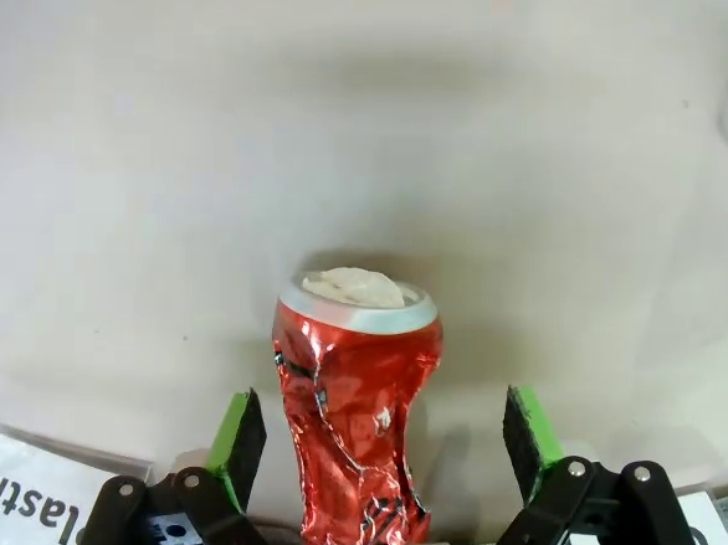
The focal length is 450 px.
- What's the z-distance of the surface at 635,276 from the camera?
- 16.8 centimetres.
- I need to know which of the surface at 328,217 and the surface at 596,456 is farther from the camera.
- The surface at 596,456 is farther.
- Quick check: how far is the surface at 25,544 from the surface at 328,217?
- About 22.5 centimetres, straight-line.
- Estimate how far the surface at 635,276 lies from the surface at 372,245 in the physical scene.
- 11.3 centimetres or so.
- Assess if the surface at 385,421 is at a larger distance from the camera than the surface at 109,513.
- yep
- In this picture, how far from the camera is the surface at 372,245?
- Somewhere near 16.7 centimetres.
